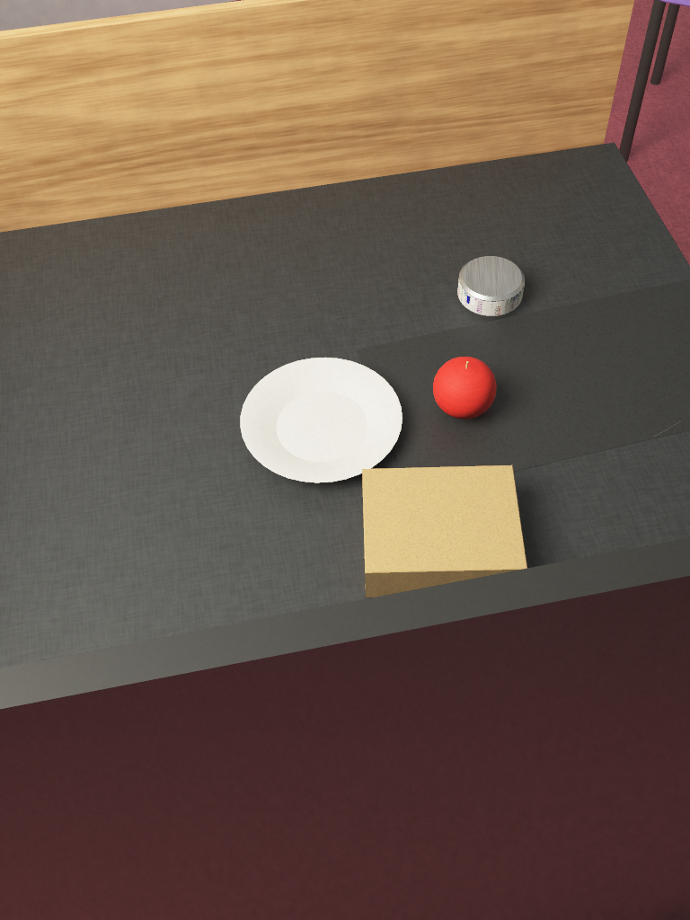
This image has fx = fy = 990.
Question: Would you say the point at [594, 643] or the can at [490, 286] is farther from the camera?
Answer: Measured from the camera, the farther of the point at [594, 643] and the can at [490, 286] is the can at [490, 286].

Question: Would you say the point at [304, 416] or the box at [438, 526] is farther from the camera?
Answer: Measured from the camera, the farther of the point at [304, 416] and the box at [438, 526] is the point at [304, 416].

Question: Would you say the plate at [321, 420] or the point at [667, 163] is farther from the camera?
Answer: Measured from the camera, the farther of the plate at [321, 420] and the point at [667, 163] is the point at [667, 163].

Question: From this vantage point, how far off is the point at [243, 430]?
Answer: Along the camera's viewing axis, the point at [243, 430] is 115.0 cm out.

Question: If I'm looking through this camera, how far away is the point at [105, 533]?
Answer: In this image, the depth of the point at [105, 533] is roughly 109.3 cm.

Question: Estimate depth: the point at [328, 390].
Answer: The point at [328, 390] is at a depth of 120.4 cm.

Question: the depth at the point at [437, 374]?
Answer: Along the camera's viewing axis, the point at [437, 374] is 115.3 cm out.

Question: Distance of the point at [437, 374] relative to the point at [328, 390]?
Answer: The straight-line distance between the point at [328, 390] and the point at [437, 374] is 14.0 cm.

